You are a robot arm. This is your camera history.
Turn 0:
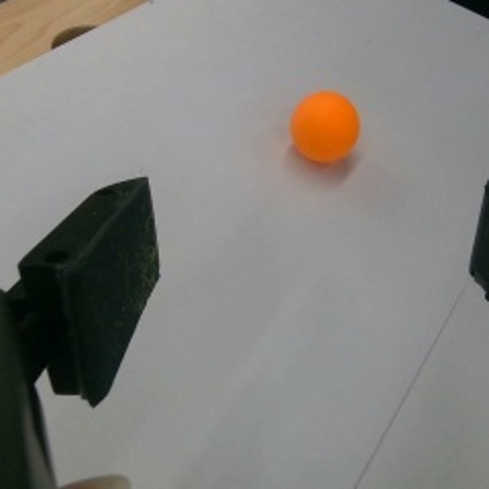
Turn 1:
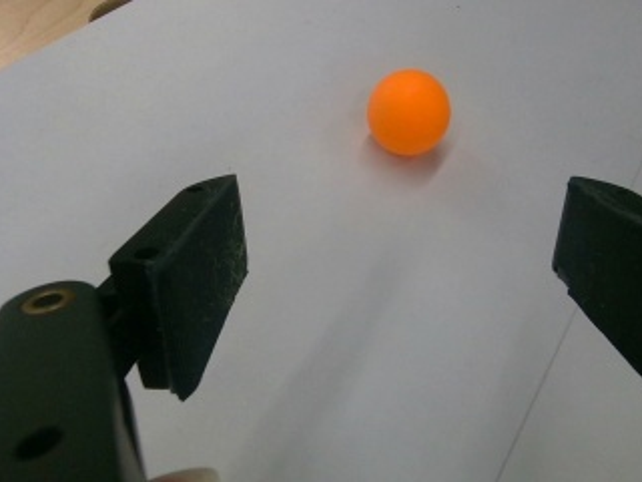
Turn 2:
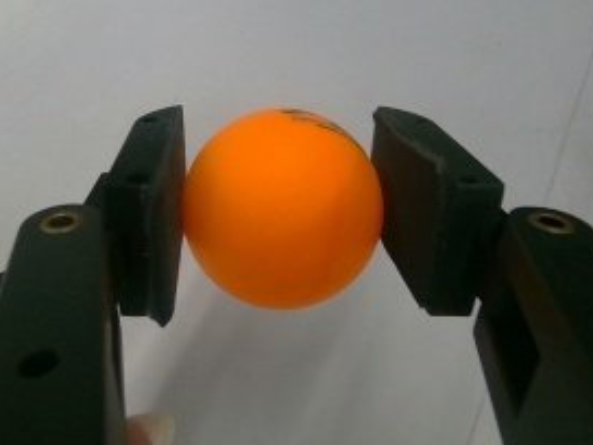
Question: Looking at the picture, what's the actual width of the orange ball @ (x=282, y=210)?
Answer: The physical width of the orange ball @ (x=282, y=210) comes out to 39 mm.

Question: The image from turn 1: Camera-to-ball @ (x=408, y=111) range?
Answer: The distance between the lens and the ball @ (x=408, y=111) is 193 mm.

